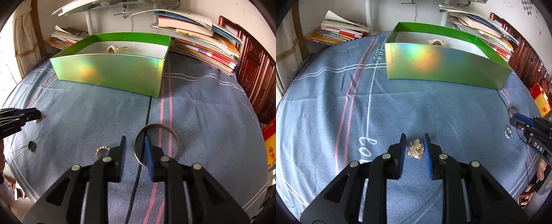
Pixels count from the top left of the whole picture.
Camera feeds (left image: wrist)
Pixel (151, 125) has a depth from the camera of 148 mm.
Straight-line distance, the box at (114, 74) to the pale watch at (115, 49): 141 mm.
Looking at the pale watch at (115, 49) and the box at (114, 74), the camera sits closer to the box.
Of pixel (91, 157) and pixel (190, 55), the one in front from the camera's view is pixel (91, 157).
